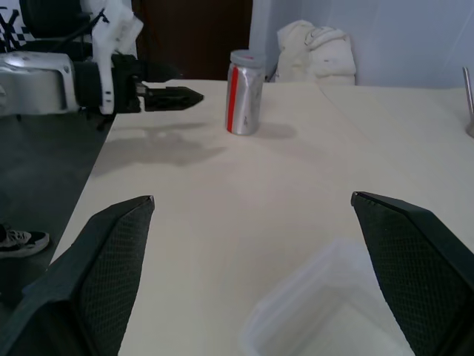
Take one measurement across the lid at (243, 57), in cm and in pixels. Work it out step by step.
Real size ~ 4.8 cm
Edge pixels: (230, 56), (264, 60)
Apparent size = sqrt((264 - 230)**2 + (60 - 56)**2) = 34 px
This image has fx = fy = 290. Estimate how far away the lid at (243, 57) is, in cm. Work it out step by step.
Depth = focal length * real size / apparent size = 290 * 4.8 / 34 = 40.9 cm
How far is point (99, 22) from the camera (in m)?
0.312
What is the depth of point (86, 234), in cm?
7.0
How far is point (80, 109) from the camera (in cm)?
32.8
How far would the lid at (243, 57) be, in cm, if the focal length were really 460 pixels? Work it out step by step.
Depth = focal length * real size / apparent size = 460 * 4.8 / 34 = 64.9 cm
